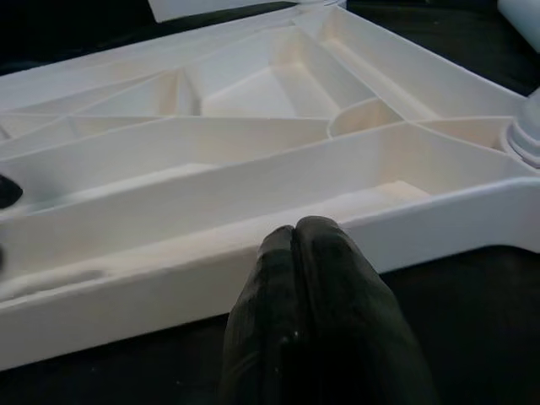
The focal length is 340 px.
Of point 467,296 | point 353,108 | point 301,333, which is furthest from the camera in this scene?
point 353,108

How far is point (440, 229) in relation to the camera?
12.2 centimetres

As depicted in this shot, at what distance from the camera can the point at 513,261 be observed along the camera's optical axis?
0.428 feet

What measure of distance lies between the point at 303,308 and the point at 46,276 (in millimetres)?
146

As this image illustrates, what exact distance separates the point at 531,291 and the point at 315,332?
0.106 m

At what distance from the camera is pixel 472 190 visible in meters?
0.117

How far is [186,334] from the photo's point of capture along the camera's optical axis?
0.130m

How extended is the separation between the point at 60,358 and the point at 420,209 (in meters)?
0.144

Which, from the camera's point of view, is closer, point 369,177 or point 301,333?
point 301,333

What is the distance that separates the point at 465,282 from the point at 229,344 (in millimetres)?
104

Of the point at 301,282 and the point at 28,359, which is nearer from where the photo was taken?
the point at 301,282

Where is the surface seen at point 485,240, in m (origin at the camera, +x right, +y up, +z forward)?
(0.082, -0.016, 0.130)

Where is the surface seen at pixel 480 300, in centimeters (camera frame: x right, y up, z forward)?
(7.5, -3.7, 12.2)

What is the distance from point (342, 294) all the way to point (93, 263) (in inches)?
5.33

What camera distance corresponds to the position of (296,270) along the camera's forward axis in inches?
2.74

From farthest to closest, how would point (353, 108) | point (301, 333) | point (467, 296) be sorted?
point (353, 108), point (467, 296), point (301, 333)

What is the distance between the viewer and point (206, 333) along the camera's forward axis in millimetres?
128

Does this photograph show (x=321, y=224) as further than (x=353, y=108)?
No

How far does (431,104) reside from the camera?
0.201 meters

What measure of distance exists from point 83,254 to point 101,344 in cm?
4.6

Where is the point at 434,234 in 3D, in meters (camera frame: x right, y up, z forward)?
(0.059, -0.013, 0.123)

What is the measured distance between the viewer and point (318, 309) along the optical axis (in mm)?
61

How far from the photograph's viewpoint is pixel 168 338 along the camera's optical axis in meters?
0.131
